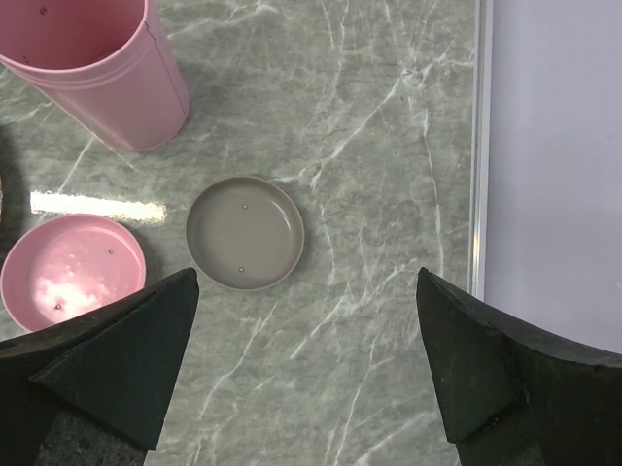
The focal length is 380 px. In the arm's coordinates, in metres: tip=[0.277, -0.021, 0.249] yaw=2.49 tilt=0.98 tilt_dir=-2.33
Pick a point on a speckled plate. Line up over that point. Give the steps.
Speckled plate: pixel (245, 228)
Spot straight below the gripper: (278, 273)
Error right in the picture ≈ -0.033 m
Error up in the picture ≈ 0.044 m
Picture right, in the arm's axes = (cos(yaw), sin(yaw)) = (cos(2.49), sin(2.49)) = (-0.795, 0.606)
Picture up, in the arm's axes = (-sin(yaw), cos(yaw)) = (-0.606, -0.795)
Move = error right * picture right + error up * picture up = -0.033 * (-0.795, 0.606) + 0.044 * (-0.606, -0.795) = (0.000, -0.055) m
Target = tip + move = (0.277, -0.021) + (0.000, -0.055) = (0.277, -0.076) m
Distance to move = sqrt(0.000^2 + (-0.055)^2) = 0.055 m
Lined up before the move (within 0.02 m)? 0.055 >= 0.02, so no
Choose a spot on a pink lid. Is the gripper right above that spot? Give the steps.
Pink lid: pixel (79, 262)
Spot straight below the gripper: (278, 273)
Error right in the picture ≈ -0.184 m
Error up in the picture ≈ 0.009 m
Picture right, in the arm's axes = (cos(yaw), sin(yaw)) = (cos(2.49), sin(2.49)) = (-0.795, 0.606)
Picture up, in the arm's axes = (-sin(yaw), cos(yaw)) = (-0.606, -0.795)
Move = error right * picture right + error up * picture up = -0.184 * (-0.795, 0.606) + 0.009 * (-0.606, -0.795) = (0.141, -0.119) m
Target = tip + move = (0.277, -0.021) + (0.141, -0.119) = (0.418, -0.140) m
Distance to move = sqrt(0.141^2 + (-0.119)^2) = 0.185 m
Lined up (within 0.02 m)? 0.185 >= 0.02, so no
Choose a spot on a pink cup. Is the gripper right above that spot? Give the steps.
Pink cup: pixel (52, 34)
Spot straight below the gripper: (278, 273)
Error right in the picture ≈ -0.189 m
Error up in the picture ≈ 0.193 m
Picture right, in the arm's axes = (cos(yaw), sin(yaw)) = (cos(2.49), sin(2.49)) = (-0.795, 0.606)
Picture up, in the arm's axes = (-sin(yaw), cos(yaw)) = (-0.606, -0.795)
Move = error right * picture right + error up * picture up = -0.189 * (-0.795, 0.606) + 0.193 * (-0.606, -0.795) = (0.033, -0.268) m
Target = tip + move = (0.277, -0.021) + (0.033, -0.268) = (0.310, -0.289) m
Distance to move = sqrt(0.033^2 + (-0.268)^2) = 0.270 m
Lined up (within 0.02 m)? 0.270 >= 0.02, so no
